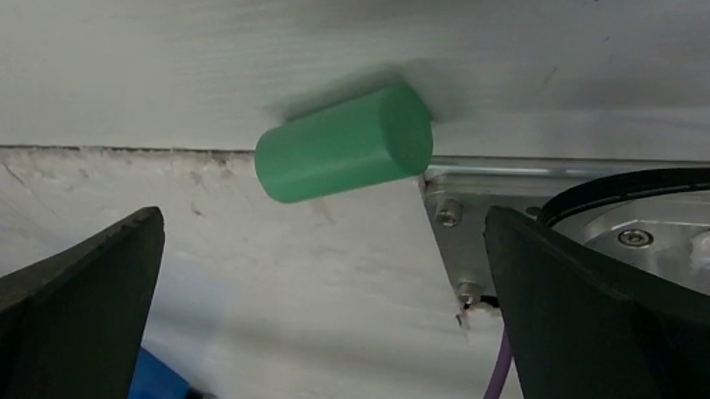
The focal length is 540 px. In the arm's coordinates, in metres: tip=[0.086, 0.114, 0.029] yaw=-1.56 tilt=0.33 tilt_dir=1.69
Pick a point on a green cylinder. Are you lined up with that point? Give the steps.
Green cylinder: at (371, 139)
Where the gripper would land: (352, 143)
Gap right in the picture ≈ 0.006 m
Gap up in the picture ≈ 0.004 m
Picture right, in the arm's axes = (cos(yaw), sin(yaw)) = (cos(-1.56), sin(-1.56)) = (0.011, -1.000)
Picture up, in the arm's axes = (-sin(yaw), cos(yaw)) = (1.000, 0.011)
Move = gap right × picture right + gap up × picture up = 0.006 × (0.011, -1.000) + 0.004 × (1.000, 0.011) = (0.004, -0.006) m
New position = tip + move = (0.086, 0.114) + (0.004, -0.006) = (0.090, 0.108) m
Distance to move = √(0.004² + (-0.006)²) = 0.007 m
Lined up (within 0.02 m)? 0.007 < 0.02, so yes
